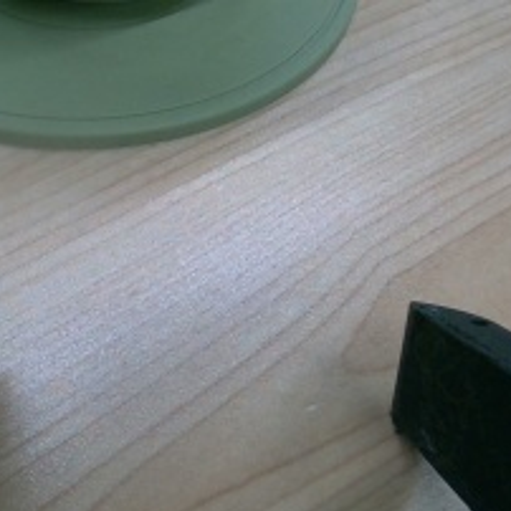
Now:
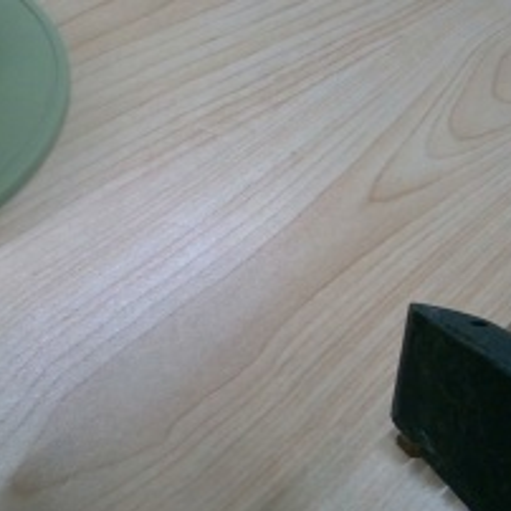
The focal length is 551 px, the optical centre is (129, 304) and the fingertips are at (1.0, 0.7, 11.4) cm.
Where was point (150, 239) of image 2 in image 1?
[466, 134]
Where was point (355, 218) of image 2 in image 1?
out of view
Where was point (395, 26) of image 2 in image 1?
out of view
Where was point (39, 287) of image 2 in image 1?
[339, 173]
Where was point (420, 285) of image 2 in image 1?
out of view
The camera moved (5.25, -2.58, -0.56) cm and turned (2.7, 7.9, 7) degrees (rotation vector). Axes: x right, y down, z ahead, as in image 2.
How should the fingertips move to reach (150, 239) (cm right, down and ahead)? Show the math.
In image 1: (466, 134)
Lens distortion: small
With the camera's turn undone = (466, 134) rotated by (-2.7, -7.9, -7) degrees = (346, 140)
Shift in x = 346 − 150 = 196 px
Pixels from centre = 346 − 129 = 217 px
Depth = (focal length × move right − pixels from centre × move ahead) / shift = (551 × 5.25 − 217 × (-0.56)) / 196 = (2892.75 − (-121.52)) / 196 = 3014.27 / 196 = 15.4 cm
Right of the camera = (x − centre x) × depth / focal length = (150 − 129) × 15.4 / 551 = 0.6 cm
Down from the camera = (y − centre y) × depth / focal length = (239 − 304) × 15.4 / 551 = -1.8 cm
From the fingertips = (right, down, depth) − fingertips = (0.6, -1.8, 15.4) − (1.0, 0.7, 11.4) = (-0.4, -2.5, 4.0) cm
Would closing now pinch that exact spot? no
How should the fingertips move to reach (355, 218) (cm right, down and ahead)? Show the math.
In image 1: out of view, so can't triangulate
Depth by eye ≈ 15.9 cm
Right of the camera = (x − centre x) × depth / focal length = (355 − 129) × 15.9 / 551 = 6.5 cm
Down from the camera = (y − centre y) × depth / focal length = (218 − 304) × 15.9 / 551 = -2.5 cm
From the fingertips = (right, down, depth) − fingertips = (6.5, -2.5, 15.9) − (1.0, 0.7, 11.4) = (5.5, -3.2, 4.5) cm
Would closing now pinch that exact spot? no
